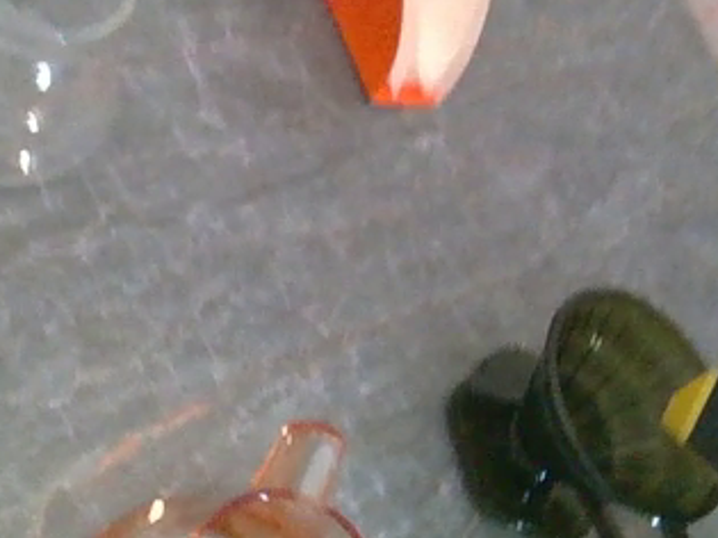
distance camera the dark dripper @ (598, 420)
about 43.3cm
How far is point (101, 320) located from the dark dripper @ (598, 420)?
about 23.2cm
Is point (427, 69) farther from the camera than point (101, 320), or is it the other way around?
point (427, 69)
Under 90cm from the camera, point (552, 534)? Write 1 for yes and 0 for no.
1
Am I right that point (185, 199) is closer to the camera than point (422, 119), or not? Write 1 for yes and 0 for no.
1
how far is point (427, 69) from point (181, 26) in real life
about 14.2cm
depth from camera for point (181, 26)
about 47.2cm
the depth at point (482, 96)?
about 57.8cm
